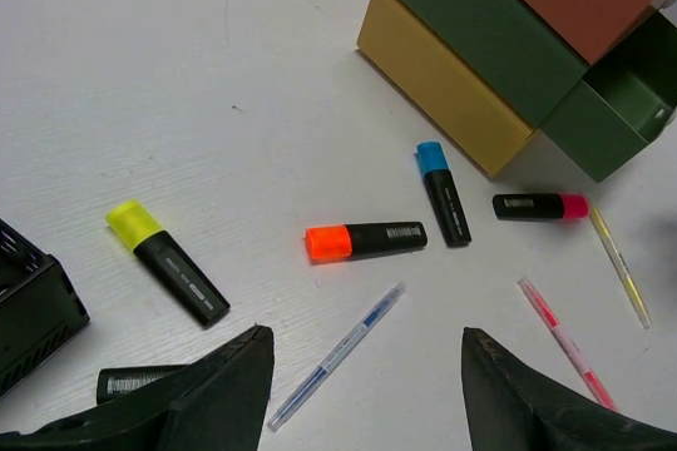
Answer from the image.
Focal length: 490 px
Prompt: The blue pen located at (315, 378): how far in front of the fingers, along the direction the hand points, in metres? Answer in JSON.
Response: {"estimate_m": 0.089}

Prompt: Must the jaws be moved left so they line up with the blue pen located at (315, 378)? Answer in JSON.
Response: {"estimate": true}

